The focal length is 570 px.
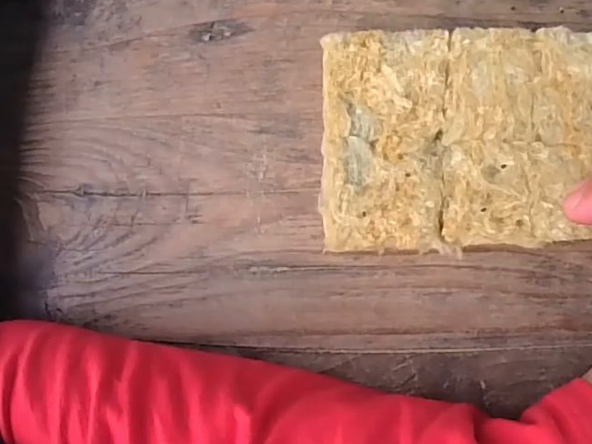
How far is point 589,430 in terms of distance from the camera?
148 millimetres

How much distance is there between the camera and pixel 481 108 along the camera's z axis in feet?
0.58

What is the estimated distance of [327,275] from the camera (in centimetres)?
20.7

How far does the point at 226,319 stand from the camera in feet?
0.70

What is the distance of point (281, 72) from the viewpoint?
0.688 feet

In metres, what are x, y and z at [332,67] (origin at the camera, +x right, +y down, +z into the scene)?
(0.011, -0.051, 0.185)

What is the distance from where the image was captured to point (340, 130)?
0.18 metres

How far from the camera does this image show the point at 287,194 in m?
0.21

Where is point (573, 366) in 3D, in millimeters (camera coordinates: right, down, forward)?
(103, 57, 191)

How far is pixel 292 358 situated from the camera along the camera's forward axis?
0.687 feet

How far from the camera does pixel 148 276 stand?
219 millimetres

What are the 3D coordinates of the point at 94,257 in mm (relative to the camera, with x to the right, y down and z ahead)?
(-85, 14, 223)

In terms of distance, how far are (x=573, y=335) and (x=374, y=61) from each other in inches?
4.93
